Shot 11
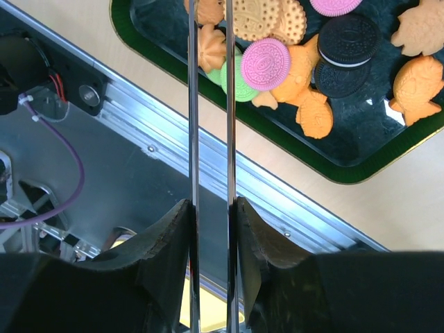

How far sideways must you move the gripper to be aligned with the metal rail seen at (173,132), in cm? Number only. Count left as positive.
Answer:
+5.9
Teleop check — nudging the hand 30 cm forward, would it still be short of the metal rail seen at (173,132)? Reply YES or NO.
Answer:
NO
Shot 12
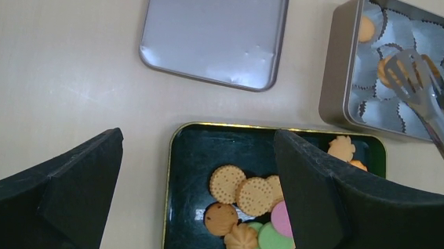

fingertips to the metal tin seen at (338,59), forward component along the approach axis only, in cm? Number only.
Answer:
23.0
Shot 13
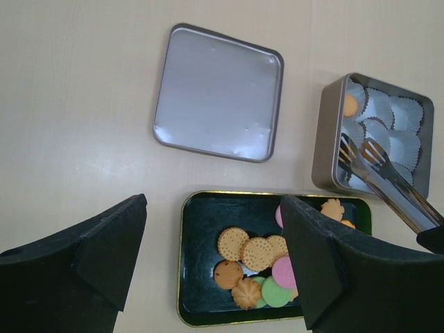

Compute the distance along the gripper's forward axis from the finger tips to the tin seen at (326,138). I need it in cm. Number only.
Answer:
22.5
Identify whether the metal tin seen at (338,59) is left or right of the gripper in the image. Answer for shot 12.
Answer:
right
